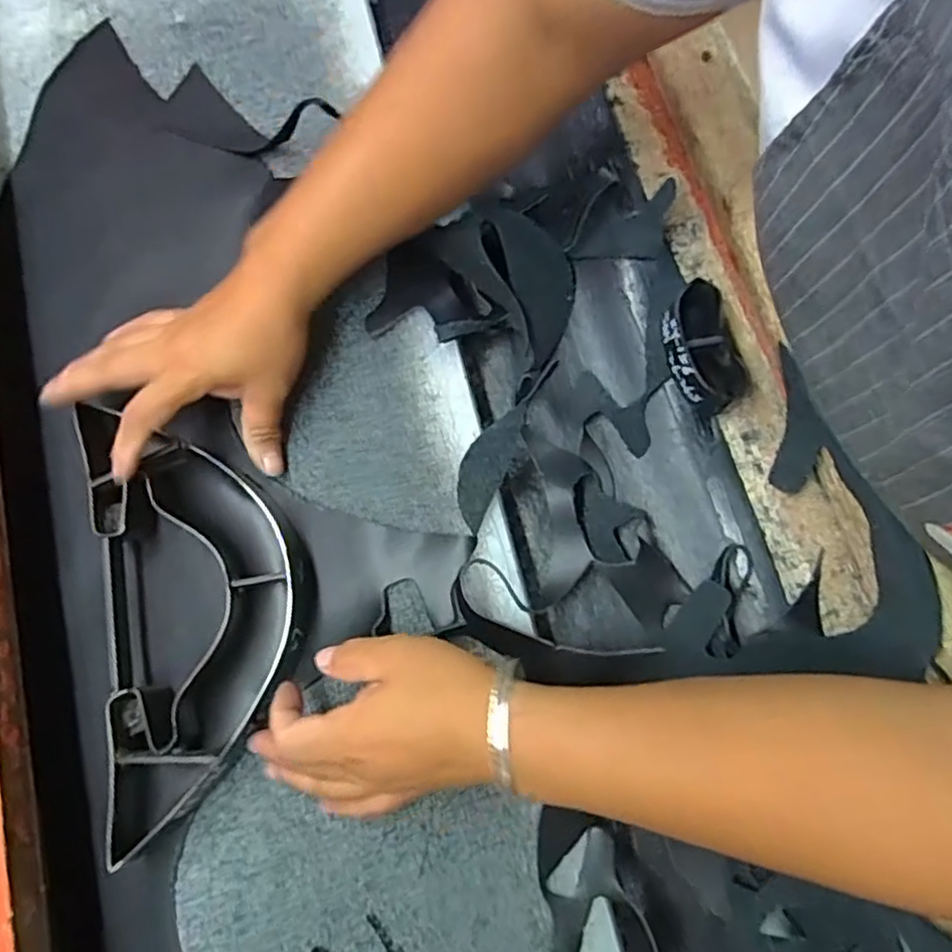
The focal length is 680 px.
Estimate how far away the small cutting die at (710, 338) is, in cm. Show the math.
Edges: (682, 290), (722, 411)
Actual size ≈ 7.9 cm
Size in pixels = √((722 − 682)² + (411 − 290)²) = 127 px
Distance from the camera = focal length × actual size / size in pixels = 680 × 7.9 / 127 = 42.3 cm
